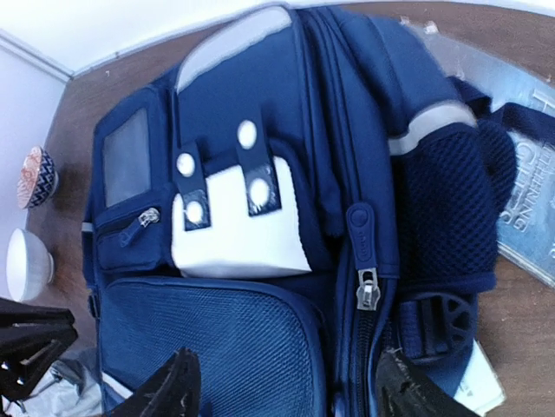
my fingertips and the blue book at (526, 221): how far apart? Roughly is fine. 19 cm
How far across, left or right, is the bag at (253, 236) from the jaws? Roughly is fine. left 2 cm
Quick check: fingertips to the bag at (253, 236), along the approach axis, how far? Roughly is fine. 8 cm
